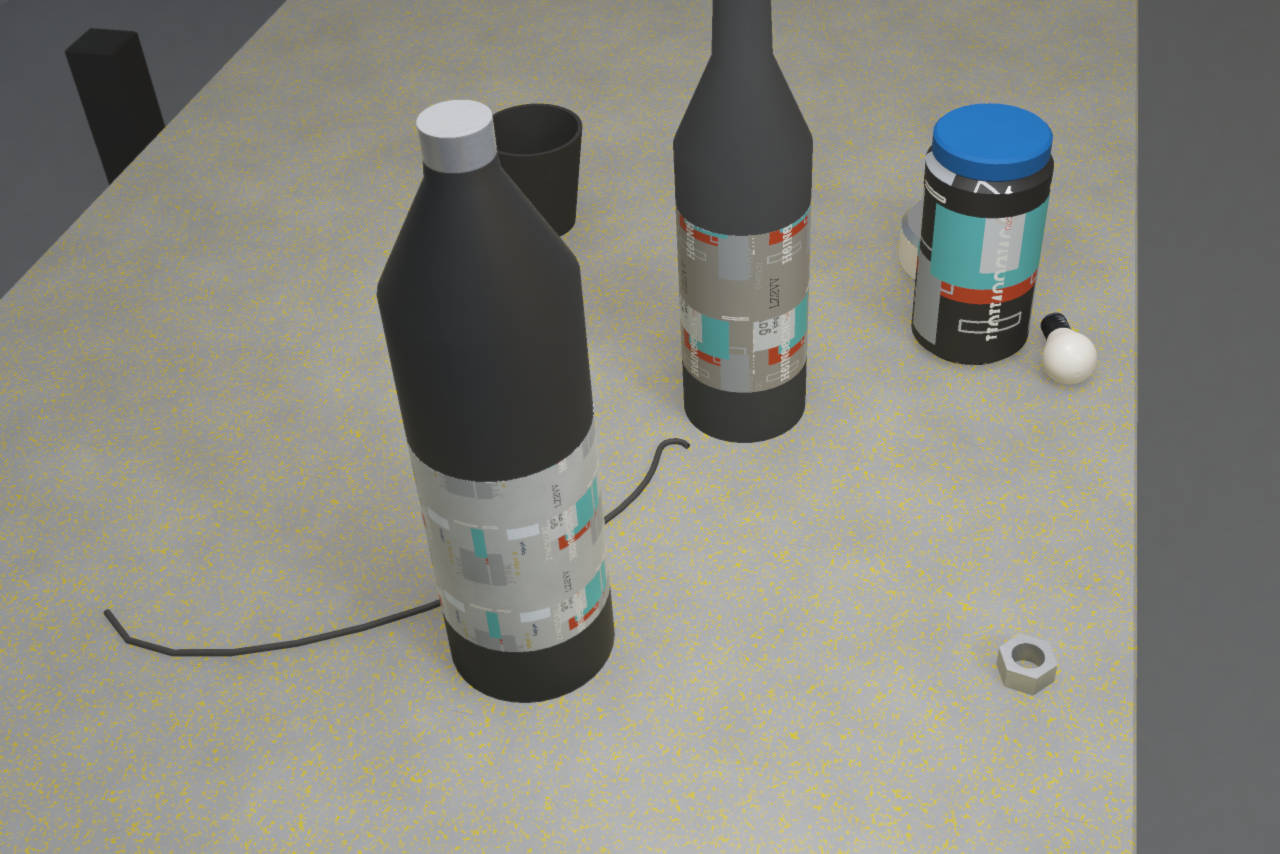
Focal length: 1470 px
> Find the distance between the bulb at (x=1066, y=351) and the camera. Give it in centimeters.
89.9
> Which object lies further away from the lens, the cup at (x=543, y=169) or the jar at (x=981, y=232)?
cup
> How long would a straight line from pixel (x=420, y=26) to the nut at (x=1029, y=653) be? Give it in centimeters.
86.2
